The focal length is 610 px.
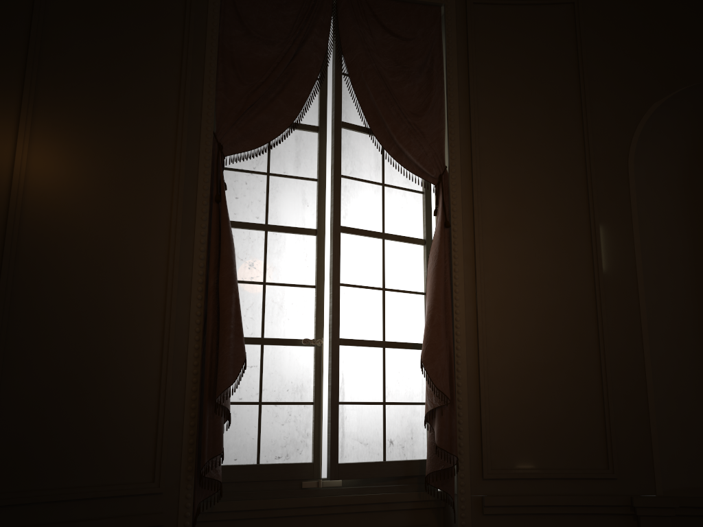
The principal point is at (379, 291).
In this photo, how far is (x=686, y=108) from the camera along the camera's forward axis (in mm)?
3632

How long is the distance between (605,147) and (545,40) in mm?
765

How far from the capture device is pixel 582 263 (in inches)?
133

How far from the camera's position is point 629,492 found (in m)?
3.13

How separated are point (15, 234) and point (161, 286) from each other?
2.01ft

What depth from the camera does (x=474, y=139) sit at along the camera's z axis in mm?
3497

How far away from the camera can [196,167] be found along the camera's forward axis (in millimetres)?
2969

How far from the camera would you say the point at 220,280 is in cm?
282

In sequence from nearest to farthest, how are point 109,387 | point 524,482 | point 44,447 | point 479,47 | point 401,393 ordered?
point 44,447 → point 109,387 → point 524,482 → point 401,393 → point 479,47

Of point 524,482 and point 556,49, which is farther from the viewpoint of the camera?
point 556,49

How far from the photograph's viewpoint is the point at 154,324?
274 centimetres

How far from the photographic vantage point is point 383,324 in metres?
3.37

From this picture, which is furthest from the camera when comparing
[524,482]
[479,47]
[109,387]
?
[479,47]

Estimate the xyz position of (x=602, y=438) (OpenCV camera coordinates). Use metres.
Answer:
(1.17, 0.77, 3.19)

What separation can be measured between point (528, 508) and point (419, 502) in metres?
0.57

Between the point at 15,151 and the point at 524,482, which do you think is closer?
the point at 15,151

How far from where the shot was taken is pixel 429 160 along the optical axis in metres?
3.47

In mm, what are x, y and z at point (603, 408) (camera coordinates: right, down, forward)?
(1186, 619, 3221)

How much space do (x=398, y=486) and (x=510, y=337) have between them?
100 centimetres

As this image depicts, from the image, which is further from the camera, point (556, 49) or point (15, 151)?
point (556, 49)

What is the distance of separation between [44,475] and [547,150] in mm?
2979

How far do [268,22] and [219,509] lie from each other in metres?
2.54

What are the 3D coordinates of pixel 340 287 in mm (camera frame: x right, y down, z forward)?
(-209, -20, 3286)
